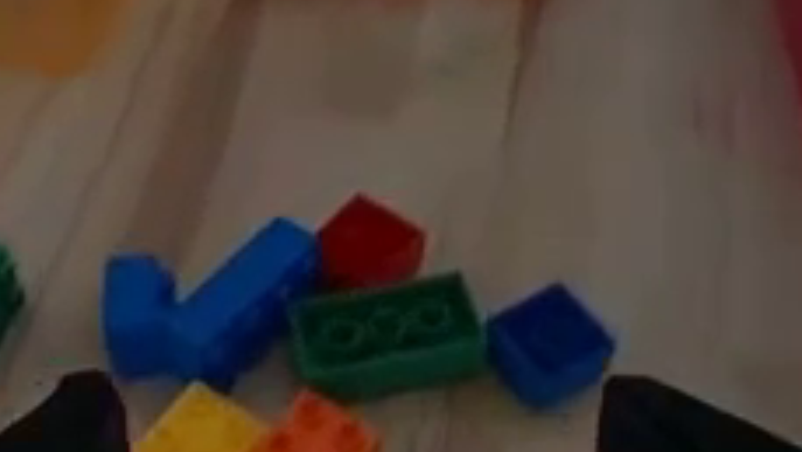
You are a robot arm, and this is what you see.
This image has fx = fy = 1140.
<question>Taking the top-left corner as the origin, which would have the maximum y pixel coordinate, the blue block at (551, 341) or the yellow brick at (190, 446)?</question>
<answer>the yellow brick</answer>
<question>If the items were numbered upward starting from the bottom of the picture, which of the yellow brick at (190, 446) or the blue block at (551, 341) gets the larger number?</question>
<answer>the blue block</answer>
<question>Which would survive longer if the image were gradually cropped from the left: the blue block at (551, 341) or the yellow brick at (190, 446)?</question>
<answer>the blue block</answer>
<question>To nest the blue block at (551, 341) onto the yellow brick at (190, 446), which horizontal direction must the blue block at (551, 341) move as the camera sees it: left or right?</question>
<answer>left</answer>
